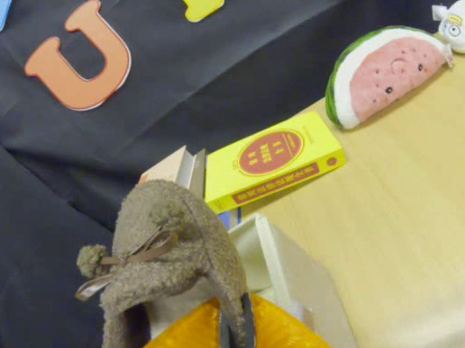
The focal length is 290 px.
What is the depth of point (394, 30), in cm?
46.7
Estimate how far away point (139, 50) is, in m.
0.703
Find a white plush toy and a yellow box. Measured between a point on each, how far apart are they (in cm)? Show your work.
White plush toy: at (461, 32), depth ≈ 43.8 cm
Yellow box: at (294, 151), depth ≈ 54.6 cm
Difference across the image ≈ 49.4 cm
Depth difference = 54.6 - 43.8 = 10.8 cm
Distance = √(difference across the image² + depth difference²) = √(49.4² + 10.8²) = 50.6 cm
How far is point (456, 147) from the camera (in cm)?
38.4
